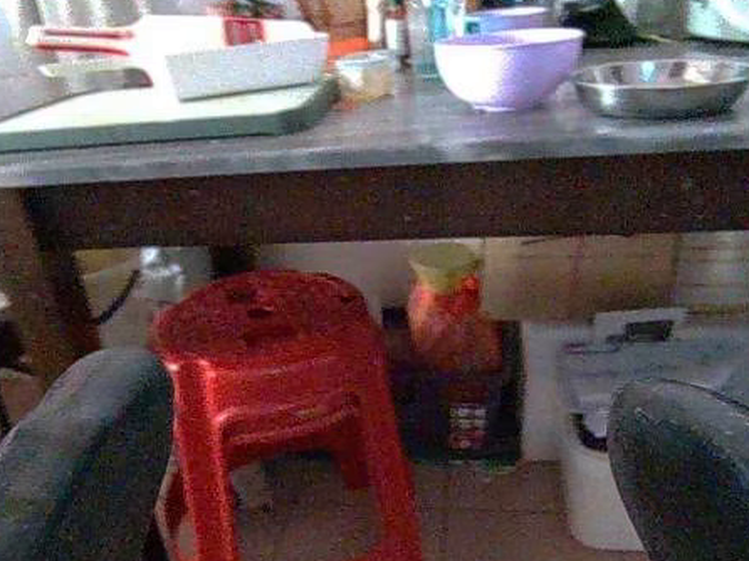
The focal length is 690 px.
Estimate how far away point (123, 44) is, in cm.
75.7
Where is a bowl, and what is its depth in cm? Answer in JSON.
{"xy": [506, 69], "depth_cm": 61.3}
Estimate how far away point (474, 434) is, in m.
1.286
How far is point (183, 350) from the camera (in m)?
0.836
